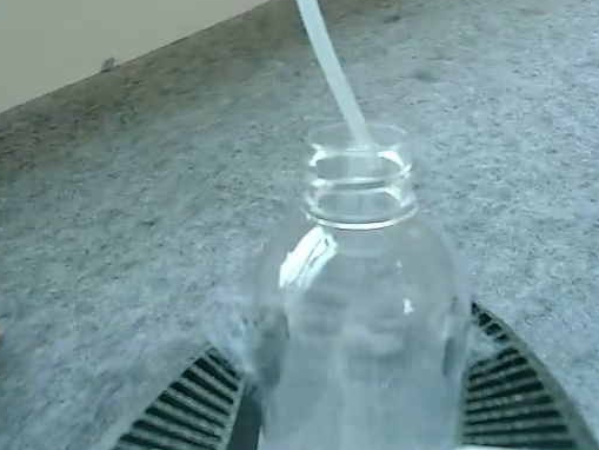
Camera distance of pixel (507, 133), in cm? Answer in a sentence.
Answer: The camera is separated from pixel (507, 133) by 33.4 centimetres.
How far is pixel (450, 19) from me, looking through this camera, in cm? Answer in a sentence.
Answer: Relative to the camera, pixel (450, 19) sits at a depth of 47.0 centimetres.
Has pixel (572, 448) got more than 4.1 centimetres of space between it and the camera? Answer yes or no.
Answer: yes
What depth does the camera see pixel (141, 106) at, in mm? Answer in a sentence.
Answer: Pixel (141, 106) lies at roughly 412 millimetres from the camera.
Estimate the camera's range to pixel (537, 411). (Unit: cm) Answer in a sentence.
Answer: Along the camera's viewing axis, pixel (537, 411) is 8.9 centimetres out.
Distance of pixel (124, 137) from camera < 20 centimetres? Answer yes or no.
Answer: no
